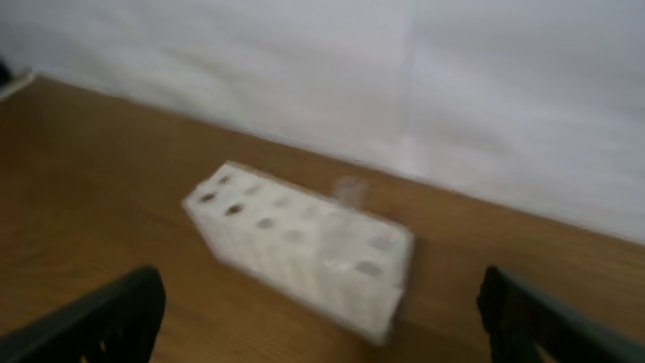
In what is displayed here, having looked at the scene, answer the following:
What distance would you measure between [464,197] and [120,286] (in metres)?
0.350

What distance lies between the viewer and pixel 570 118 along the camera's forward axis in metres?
0.270

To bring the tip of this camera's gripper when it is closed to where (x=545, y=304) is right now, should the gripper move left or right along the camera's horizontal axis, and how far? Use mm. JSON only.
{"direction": "right", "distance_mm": 51}

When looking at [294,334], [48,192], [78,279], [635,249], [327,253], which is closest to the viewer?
[327,253]

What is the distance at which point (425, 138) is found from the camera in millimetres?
349

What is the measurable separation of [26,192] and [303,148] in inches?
15.02

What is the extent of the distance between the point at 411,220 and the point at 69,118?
59.8cm

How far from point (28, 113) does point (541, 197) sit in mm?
810

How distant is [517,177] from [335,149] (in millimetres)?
207

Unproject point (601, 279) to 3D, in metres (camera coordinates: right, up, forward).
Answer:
(0.247, -0.084, 0.289)

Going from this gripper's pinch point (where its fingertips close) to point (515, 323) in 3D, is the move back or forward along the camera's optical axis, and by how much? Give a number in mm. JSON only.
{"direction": "back", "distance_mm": 19}

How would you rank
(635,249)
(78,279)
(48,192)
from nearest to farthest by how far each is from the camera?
(635,249)
(78,279)
(48,192)

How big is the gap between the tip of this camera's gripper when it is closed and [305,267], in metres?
0.161

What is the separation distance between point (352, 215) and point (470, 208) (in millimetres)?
172

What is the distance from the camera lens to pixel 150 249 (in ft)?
1.178

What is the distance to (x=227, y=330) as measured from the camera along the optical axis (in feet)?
0.955

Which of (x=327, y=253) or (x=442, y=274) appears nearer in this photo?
(x=327, y=253)

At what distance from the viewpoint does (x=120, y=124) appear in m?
0.541

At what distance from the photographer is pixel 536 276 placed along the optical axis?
29.6cm

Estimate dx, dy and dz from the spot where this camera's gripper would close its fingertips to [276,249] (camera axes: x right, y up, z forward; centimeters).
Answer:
(-3.4, -2.0, 15.6)

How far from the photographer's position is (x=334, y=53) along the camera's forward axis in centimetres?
33.0

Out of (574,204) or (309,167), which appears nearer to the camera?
(574,204)

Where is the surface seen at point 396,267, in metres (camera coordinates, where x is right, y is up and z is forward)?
(0.051, -0.056, 0.221)

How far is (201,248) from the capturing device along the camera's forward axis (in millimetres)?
354

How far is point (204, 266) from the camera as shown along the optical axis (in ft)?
1.111

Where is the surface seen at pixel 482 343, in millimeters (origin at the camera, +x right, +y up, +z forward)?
(130, -127, 263)

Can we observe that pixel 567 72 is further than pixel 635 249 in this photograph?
No
